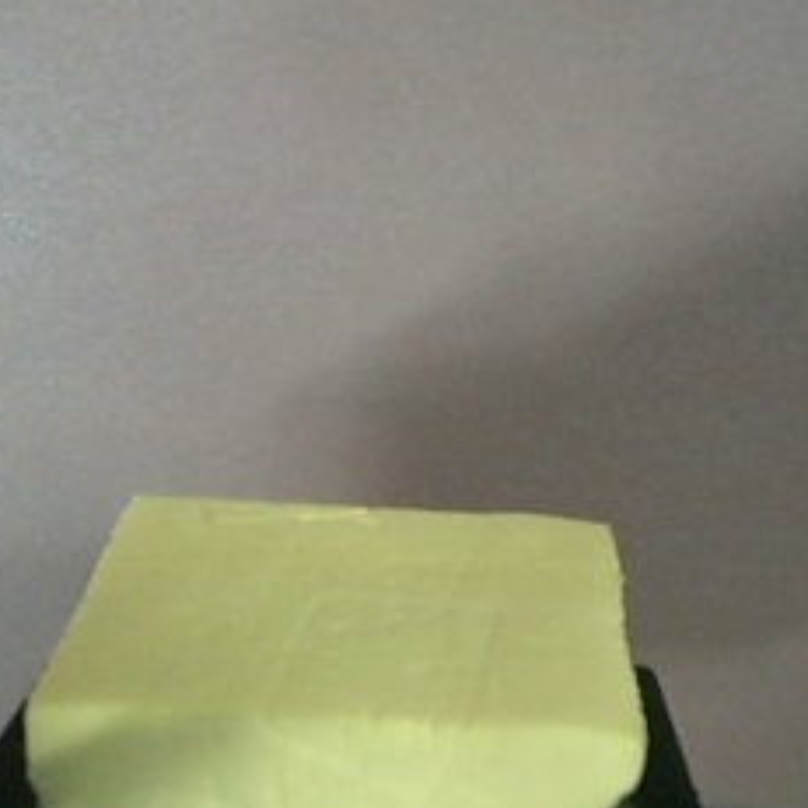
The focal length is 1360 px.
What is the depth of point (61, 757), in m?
0.13
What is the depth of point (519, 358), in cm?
24.3
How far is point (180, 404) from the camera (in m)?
0.24
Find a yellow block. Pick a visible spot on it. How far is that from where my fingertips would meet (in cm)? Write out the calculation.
Where the fingertips would meet: at (349, 772), depth: about 16.4 cm
Yellow block: at (334, 736), depth: about 12.5 cm
Ahead = object depth - fingertip depth = 12.5 - 16.4 = -3.9 cm
Right of the fingertips: about 0.1 cm
Down from the fingertips: about -1.8 cm
Straight-line distance = sqrt(ahead^2 + right^2 + down^2) = sqrt((-3.9)^2 + 0.1^2 + (-1.8)^2) = 4.3 cm
